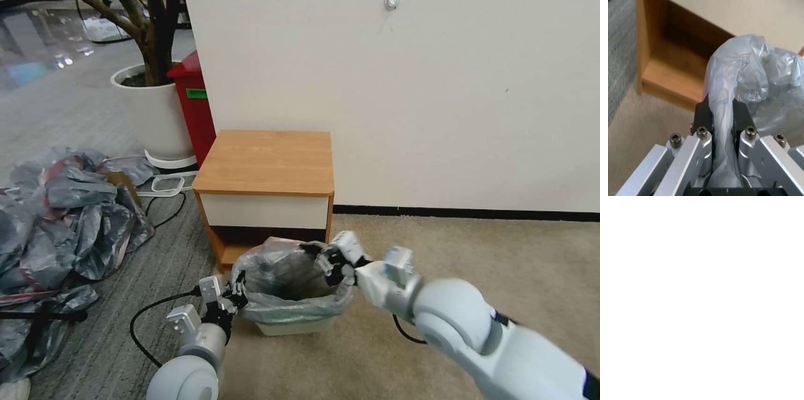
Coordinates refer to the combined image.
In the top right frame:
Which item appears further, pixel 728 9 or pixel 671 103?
pixel 671 103

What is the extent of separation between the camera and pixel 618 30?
564 mm

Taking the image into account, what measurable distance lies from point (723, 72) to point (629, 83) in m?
0.45

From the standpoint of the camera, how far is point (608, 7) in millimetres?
603

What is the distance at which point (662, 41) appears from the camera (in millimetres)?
525

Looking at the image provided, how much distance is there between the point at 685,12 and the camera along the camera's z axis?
1.899ft

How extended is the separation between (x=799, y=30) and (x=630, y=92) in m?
0.49

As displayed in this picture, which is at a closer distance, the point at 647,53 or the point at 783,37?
the point at 783,37

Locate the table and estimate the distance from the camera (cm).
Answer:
[671, 73], 46.4 cm

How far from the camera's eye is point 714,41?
63.4 cm

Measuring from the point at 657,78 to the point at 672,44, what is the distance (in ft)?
0.51

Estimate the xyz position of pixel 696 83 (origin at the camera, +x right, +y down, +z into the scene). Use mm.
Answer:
(-35, -42, 489)

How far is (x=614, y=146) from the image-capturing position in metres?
0.36

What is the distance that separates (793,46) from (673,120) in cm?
37.8

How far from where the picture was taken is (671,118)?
45.7 centimetres

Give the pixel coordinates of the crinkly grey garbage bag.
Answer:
[766, 82]

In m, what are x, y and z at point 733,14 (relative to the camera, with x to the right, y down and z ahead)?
(0.059, -0.132, 0.280)

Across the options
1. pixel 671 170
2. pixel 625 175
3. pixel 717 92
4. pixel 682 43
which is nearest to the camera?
pixel 671 170

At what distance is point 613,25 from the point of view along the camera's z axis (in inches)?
22.26
